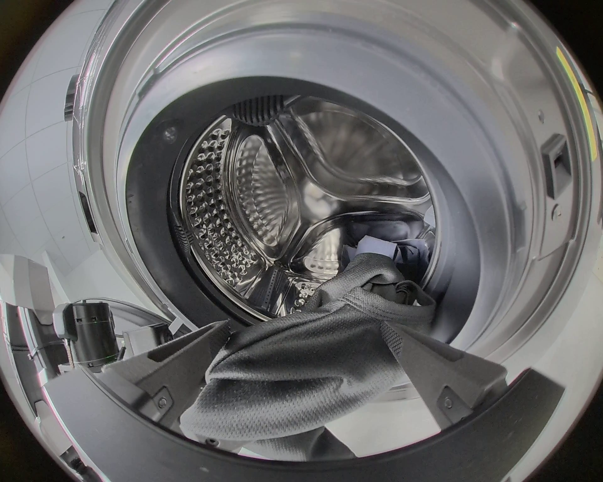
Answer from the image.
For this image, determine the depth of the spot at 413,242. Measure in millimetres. 305 millimetres
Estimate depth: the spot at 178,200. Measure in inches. 6.6 inches
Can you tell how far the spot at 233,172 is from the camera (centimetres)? 38.9 centimetres
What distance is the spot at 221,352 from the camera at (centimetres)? 8.2 centimetres
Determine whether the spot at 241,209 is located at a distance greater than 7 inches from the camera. yep
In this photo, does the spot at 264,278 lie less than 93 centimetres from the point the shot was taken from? yep
